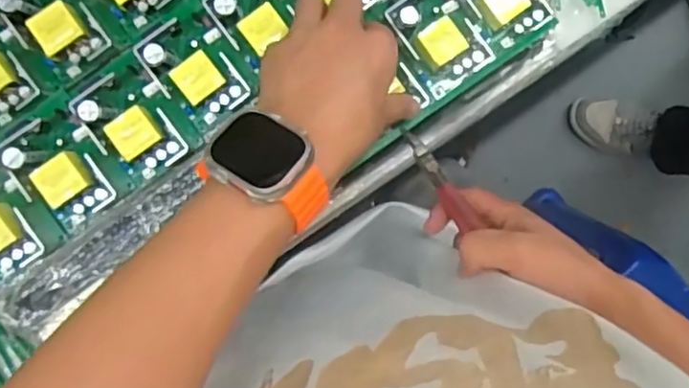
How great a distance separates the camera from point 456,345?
337mm

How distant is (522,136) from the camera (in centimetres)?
141.9

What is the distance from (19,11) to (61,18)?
0.027 meters

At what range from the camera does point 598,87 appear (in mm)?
1369

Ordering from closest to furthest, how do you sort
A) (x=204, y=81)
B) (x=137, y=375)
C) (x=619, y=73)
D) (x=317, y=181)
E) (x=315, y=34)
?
1. (x=137, y=375)
2. (x=317, y=181)
3. (x=315, y=34)
4. (x=204, y=81)
5. (x=619, y=73)

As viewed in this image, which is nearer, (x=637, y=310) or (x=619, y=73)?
(x=637, y=310)

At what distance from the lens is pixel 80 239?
1.562ft

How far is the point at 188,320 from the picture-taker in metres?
0.299

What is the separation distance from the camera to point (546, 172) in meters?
1.446

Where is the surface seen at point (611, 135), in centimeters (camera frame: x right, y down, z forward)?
(58.1, -12.9, 137.6)

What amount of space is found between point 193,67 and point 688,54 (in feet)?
4.290

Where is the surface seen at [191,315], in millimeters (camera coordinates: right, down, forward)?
(-69, 54, 299)

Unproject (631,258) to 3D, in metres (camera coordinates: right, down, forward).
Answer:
(0.456, 0.099, 1.023)

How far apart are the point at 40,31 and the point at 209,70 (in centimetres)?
11.8

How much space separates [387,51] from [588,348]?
0.656ft

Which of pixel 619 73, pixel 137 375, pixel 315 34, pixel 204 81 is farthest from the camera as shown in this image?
pixel 619 73

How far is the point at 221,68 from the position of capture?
1.507 ft

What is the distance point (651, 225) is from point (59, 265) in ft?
4.356

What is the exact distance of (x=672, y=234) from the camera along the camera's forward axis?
57.13 inches

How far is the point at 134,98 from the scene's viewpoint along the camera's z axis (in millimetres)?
466

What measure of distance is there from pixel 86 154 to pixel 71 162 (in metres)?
0.011

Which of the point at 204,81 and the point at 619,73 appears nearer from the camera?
the point at 204,81
